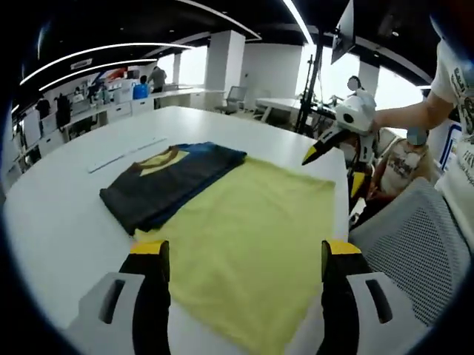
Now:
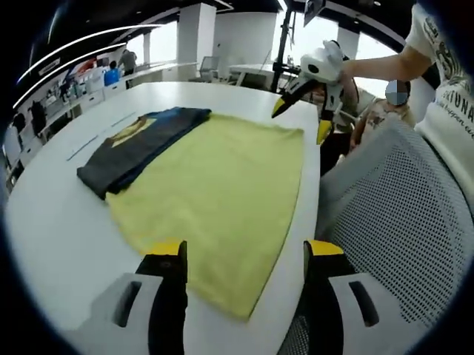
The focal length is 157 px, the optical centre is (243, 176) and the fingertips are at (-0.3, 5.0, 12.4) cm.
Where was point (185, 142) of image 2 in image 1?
[220, 186]
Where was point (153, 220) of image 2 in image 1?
[188, 267]
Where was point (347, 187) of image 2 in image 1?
[373, 243]
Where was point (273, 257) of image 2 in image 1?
[304, 311]
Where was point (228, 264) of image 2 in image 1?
[261, 315]
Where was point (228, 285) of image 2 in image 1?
[260, 334]
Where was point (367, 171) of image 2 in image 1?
[394, 230]
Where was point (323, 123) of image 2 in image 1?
[356, 176]
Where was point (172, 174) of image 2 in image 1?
[208, 223]
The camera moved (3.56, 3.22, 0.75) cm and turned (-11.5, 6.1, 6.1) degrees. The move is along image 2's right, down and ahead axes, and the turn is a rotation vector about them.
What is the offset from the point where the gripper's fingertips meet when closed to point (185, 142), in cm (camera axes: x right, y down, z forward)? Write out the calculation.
Same point in image 1: (220, 186)
Lens distortion: too large to triangulate
Depth by eye ≈ 28.4 cm
Right of the camera ≈ -11.3 cm
Down from the camera ≈ -6.6 cm
Offset = (right, down, depth) - fingertips = (-11.3, -6.6, 28.4) - (-0.3, 5.0, 12.4) = (-11.0, -11.6, 16.0) cm
Would the fingertips close on that exact spot? no
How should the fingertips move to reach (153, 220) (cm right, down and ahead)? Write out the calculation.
Same point in image 1: (188, 267)
Lens distortion: too large to triangulate
Depth by eye ≈ 16.2 cm
Right of the camera ≈ -10.9 cm
Down from the camera ≈ 5.3 cm
Offset = (right, down, depth) - fingertips = (-10.9, 5.3, 16.2) - (-0.3, 5.0, 12.4) = (-10.6, 0.3, 3.8) cm
Would the fingertips close on that exact spot? no
